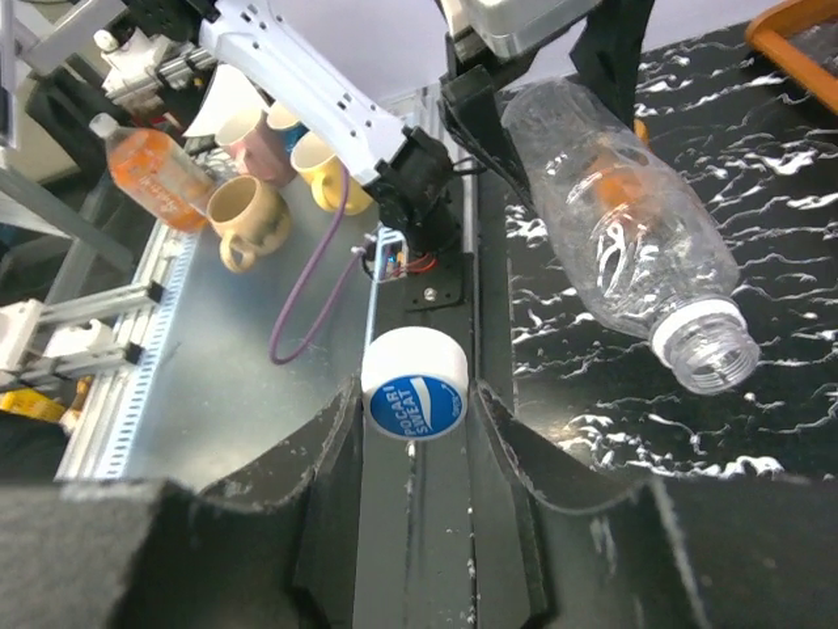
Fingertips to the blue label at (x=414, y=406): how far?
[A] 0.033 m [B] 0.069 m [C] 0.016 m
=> [C]
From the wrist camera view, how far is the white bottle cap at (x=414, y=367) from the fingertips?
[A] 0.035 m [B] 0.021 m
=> [B]
